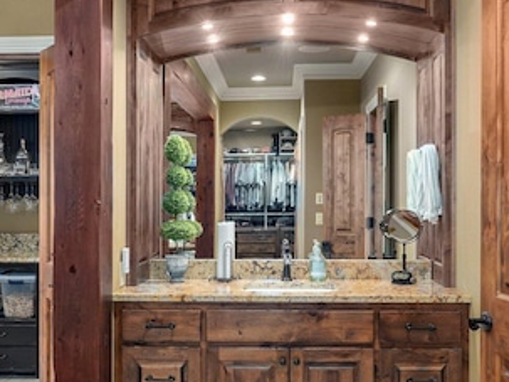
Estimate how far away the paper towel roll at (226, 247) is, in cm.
333.6
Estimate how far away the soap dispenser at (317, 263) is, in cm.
330.7
